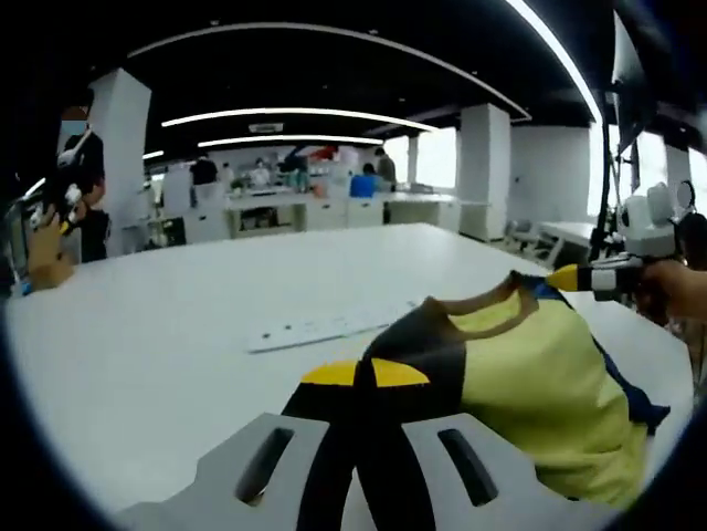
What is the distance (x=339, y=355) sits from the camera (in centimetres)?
25.8

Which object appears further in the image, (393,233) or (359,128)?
(359,128)

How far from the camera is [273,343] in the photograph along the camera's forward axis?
0.883 feet

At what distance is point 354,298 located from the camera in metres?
0.39

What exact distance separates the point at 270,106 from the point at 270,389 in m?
5.24

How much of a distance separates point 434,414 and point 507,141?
484.7 cm

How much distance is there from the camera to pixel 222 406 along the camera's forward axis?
165 millimetres

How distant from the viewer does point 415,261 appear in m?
0.57

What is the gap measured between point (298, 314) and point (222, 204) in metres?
2.00

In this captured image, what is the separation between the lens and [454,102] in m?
3.65

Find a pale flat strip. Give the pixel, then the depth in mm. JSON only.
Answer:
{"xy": [320, 328], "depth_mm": 308}

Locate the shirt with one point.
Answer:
[530, 376]

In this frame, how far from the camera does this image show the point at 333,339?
287 millimetres

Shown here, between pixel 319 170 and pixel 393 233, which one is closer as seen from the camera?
pixel 393 233

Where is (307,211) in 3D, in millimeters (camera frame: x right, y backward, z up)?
(-510, -2090, 446)

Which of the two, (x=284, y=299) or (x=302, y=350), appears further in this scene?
(x=284, y=299)

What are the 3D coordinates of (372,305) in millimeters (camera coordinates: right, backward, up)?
(16, -371, -73)

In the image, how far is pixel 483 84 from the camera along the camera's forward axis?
2492mm

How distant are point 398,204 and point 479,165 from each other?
5.724 feet

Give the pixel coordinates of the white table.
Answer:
(166,343)
